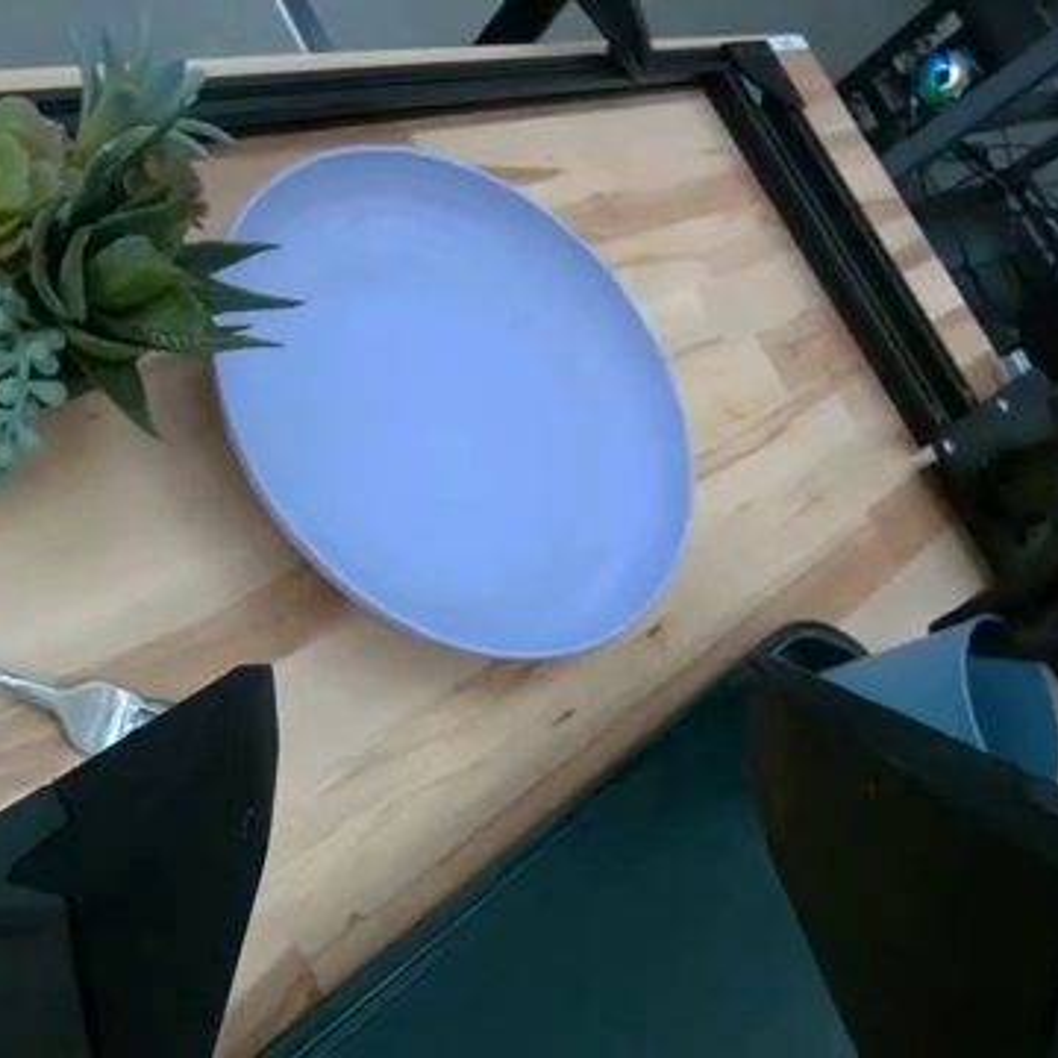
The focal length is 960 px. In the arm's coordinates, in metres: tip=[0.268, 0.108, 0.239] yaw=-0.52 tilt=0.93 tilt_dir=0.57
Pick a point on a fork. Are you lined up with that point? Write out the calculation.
Fork: pixel (74, 700)
Where the gripper would land if lowered straight down: (41, 884)
Gap right in the picture: about 0.001 m
Gap up in the picture: about 0.059 m
Picture right, in the arm's axes = (cos(yaw), sin(yaw)) = (cos(-0.52), sin(-0.52)) = (0.868, -0.497)
Picture up, in the arm's axes = (-sin(yaw), cos(yaw)) = (0.497, 0.868)
Move = gap right * picture right + gap up * picture up = 0.001 * (0.868, -0.497) + 0.059 * (0.497, 0.868) = (0.030, 0.051) m
Goal = tip + move = (0.268, 0.108) + (0.030, 0.051) = (0.298, 0.159) m
Distance to move = sqrt(0.030^2 + 0.051^2) = 0.059 m
Lined up (within 0.02 m)? 0.059 >= 0.02, so no
